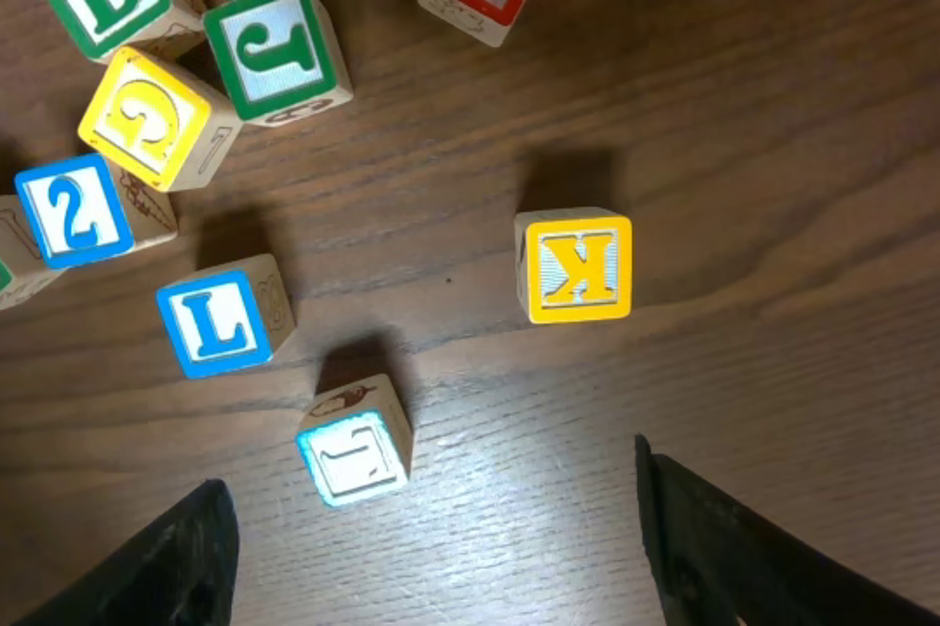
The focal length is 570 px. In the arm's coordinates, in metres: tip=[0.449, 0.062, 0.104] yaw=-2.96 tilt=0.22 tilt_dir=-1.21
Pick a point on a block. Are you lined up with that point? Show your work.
Block: at (274, 37)
Going straight down, the gripper lands at: (435, 343)
Offset right in the image ~ -0.042 m
Offset up in the image ~ 0.095 m
Image right, in the arm's axes = (cos(yaw), sin(yaw)) = (cos(-2.96), sin(-2.96)) = (-0.984, -0.181)
Image up, in the arm's axes = (-sin(yaw), cos(yaw)) = (0.181, -0.984)
Move = offset right * image right + offset up * image up = -0.042 * (-0.984, -0.181) + 0.095 * (0.181, -0.984) = (0.059, -0.086) m
New position = tip + move = (0.449, 0.062) + (0.059, -0.086) = (0.508, -0.024) m
Distance to move = sqrt(0.059**2 + (-0.086)**2) = 0.104 m
Lined up (within 0.02 m)? 0.104 >= 0.02, so no
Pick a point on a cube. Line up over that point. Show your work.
Cube: at (571, 240)
Going straight down, the gripper lands at: (435, 343)
Offset right in the image ~ 0.040 m
Offset up in the image ~ 0.040 m
Image right, in the arm's axes = (cos(yaw), sin(yaw)) = (cos(-2.96), sin(-2.96)) = (-0.984, -0.181)
Image up, in the arm's axes = (-sin(yaw), cos(yaw)) = (0.181, -0.984)
Move = offset right * image right + offset up * image up = 0.040 * (-0.984, -0.181) + 0.040 * (0.181, -0.984) = (-0.032, -0.047) m
New position = tip + move = (0.449, 0.062) + (-0.032, -0.047) = (0.417, 0.015) m
Distance to move = sqrt((-0.032)**2 + (-0.047)**2) = 0.057 m
Lined up to begin with (within 0.02 m)? 0.057 >= 0.02, so no
